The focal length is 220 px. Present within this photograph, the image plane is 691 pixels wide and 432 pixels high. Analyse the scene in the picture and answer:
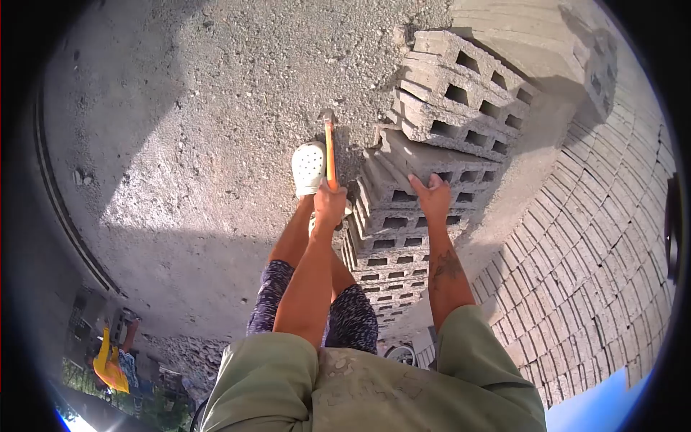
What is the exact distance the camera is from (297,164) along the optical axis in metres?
0.681

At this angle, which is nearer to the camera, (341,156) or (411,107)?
(411,107)

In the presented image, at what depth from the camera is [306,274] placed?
0.367 m

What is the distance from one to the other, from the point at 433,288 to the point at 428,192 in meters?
0.212

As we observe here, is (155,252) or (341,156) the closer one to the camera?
(341,156)

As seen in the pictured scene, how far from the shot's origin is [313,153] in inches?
25.21

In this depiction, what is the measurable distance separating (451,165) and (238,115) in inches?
25.05

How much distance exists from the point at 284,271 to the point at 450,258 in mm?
344

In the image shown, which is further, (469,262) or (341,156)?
(469,262)

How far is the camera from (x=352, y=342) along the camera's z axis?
468 mm

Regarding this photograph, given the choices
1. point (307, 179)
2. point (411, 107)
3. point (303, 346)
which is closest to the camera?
point (303, 346)

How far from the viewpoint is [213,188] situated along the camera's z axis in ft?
2.413

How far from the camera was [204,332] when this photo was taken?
65.40 inches

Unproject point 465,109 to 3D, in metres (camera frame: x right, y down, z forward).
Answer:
(0.303, -0.297, 0.432)

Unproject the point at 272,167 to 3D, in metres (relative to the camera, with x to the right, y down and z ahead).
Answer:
(-0.247, -0.209, 0.711)

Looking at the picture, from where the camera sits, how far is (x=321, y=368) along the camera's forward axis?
280 mm

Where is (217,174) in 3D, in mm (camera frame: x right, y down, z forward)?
(-467, -198, 701)

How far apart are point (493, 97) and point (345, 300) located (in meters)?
0.677

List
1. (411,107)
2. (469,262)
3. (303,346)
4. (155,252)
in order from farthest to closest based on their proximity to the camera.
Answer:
(469,262)
(155,252)
(411,107)
(303,346)

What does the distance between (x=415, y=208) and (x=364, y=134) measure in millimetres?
288

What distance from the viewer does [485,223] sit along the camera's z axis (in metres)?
1.075

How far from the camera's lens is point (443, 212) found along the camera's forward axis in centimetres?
45.1

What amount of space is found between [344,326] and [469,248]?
1049 mm
